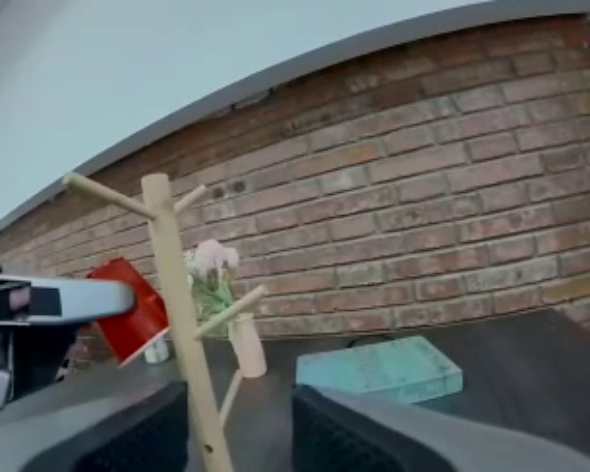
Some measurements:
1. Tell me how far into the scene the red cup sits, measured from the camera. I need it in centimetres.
18.5 cm
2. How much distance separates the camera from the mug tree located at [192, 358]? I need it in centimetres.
19.5 cm
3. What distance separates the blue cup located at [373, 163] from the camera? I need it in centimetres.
There isn't a blue cup in this view.
